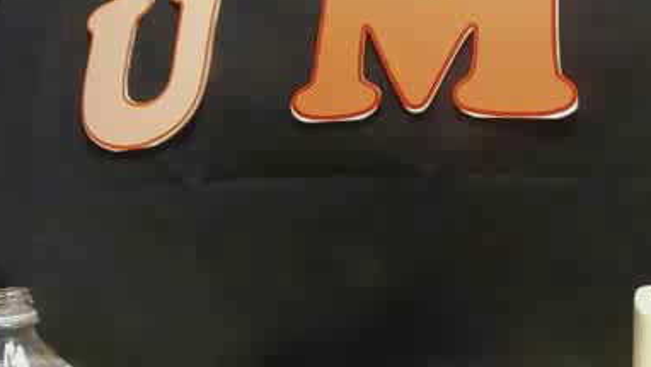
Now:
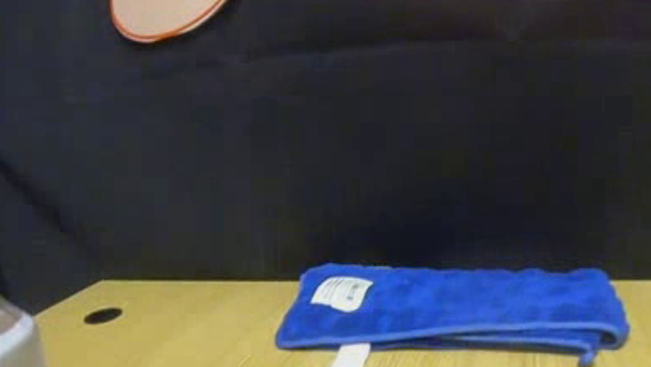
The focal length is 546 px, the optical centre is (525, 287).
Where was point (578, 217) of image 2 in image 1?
[487, 328]
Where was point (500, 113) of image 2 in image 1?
[418, 238]
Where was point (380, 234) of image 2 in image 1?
[316, 345]
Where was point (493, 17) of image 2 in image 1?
[414, 153]
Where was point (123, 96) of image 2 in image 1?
[90, 201]
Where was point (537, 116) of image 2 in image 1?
[450, 241]
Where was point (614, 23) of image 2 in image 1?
[515, 157]
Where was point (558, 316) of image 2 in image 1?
out of view
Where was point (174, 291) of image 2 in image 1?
out of view
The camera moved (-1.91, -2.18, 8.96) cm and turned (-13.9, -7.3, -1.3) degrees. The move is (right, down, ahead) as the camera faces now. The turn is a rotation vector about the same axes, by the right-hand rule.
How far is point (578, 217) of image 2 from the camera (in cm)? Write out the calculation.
Match in image 1: (487, 328)
Lens distortion: too large to triangulate
Depth ~ 61.2 cm
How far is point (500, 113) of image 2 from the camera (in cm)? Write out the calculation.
Match in image 1: (418, 238)
Lens distortion: too large to triangulate
Depth ~ 55.9 cm
